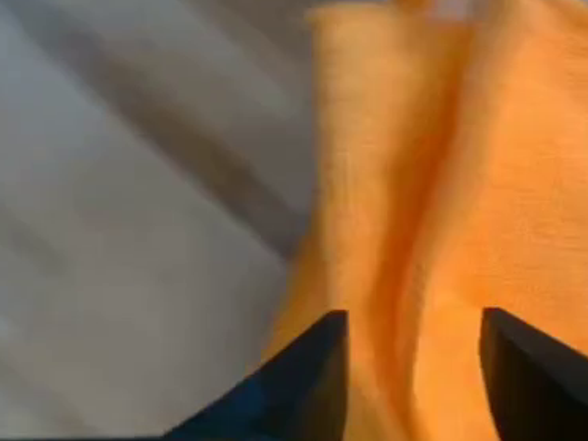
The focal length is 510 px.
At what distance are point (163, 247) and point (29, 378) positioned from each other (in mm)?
67

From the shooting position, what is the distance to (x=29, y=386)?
0.625ft

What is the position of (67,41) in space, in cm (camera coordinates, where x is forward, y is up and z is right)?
(19.0, 6.1, -7.6)

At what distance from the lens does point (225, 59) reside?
0.590 feet

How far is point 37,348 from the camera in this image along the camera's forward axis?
190 mm

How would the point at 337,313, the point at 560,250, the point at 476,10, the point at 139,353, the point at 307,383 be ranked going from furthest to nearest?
the point at 139,353, the point at 476,10, the point at 560,250, the point at 337,313, the point at 307,383

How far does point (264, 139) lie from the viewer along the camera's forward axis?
177mm

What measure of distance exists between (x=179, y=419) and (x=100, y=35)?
5.28 inches

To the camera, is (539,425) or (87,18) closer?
(539,425)

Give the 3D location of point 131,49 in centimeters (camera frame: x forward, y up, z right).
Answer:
(18.6, 5.8, -5.4)

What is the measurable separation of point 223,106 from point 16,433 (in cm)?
13.5

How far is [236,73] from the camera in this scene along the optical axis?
7.05 inches

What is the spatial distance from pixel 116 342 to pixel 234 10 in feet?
0.394

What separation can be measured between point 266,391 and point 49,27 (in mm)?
170

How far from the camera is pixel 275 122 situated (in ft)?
0.578

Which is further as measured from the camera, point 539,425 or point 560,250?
point 560,250

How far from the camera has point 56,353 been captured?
18.9cm

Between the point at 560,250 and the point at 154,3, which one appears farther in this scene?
the point at 154,3

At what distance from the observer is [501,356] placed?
0.086 metres

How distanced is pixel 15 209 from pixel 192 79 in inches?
3.01

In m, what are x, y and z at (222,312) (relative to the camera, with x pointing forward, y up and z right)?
(0.179, -0.031, -0.024)

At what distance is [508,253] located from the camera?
0.470 ft

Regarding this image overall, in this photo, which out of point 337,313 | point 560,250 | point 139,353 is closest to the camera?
point 337,313
